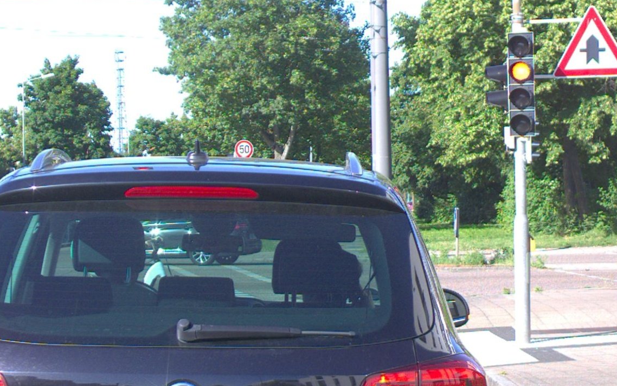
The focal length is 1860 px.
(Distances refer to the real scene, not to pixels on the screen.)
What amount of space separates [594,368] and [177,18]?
185ft

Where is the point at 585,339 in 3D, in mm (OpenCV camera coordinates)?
(2975, 1559, 19970)

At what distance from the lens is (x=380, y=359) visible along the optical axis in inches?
190

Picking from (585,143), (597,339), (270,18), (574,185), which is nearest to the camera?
(597,339)

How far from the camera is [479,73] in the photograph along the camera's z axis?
51.9m

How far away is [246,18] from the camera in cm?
6629

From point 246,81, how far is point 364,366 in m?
62.5

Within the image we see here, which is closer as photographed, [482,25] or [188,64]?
[482,25]

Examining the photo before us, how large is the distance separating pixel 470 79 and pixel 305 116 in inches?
694

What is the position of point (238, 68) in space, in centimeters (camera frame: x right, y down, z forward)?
(-254, -451, 6766)

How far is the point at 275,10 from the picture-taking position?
2630 inches

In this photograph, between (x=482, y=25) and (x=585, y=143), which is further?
(x=585, y=143)

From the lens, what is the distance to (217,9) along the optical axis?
68349mm

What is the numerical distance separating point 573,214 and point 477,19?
9435 mm

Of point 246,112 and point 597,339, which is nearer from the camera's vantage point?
point 597,339

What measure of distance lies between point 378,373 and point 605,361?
12.7 metres

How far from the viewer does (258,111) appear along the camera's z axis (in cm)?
6898

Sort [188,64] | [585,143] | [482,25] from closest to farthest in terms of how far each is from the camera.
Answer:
[482,25] < [585,143] < [188,64]

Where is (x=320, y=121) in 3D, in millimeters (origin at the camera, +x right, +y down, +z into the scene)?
(435, -2647, 69028)

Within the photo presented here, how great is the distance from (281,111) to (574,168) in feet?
45.1

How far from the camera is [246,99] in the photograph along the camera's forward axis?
224 feet

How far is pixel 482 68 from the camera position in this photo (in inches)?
2008

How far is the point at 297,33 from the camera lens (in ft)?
219
